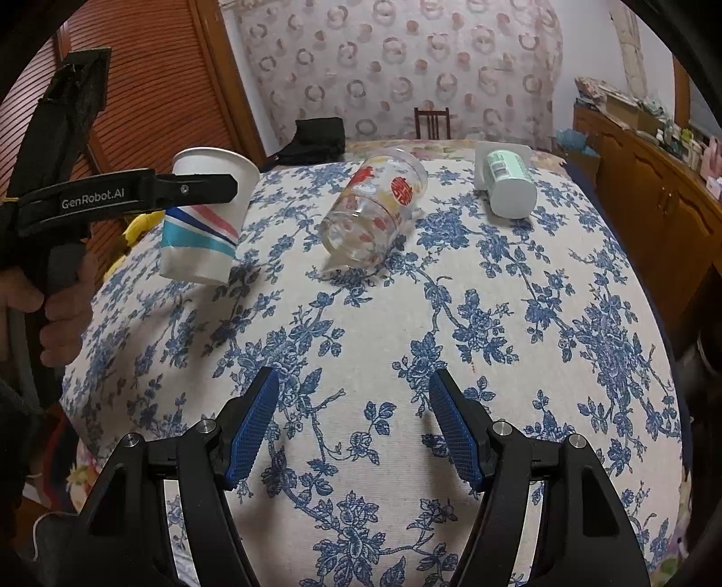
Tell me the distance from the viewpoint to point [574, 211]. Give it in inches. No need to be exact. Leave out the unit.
9
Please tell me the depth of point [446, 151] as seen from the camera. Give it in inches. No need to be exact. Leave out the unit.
42
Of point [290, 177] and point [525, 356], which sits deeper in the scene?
point [290, 177]
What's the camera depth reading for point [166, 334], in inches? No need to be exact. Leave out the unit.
8
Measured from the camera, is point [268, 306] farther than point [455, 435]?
Yep
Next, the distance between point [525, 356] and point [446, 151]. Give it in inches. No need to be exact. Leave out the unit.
47
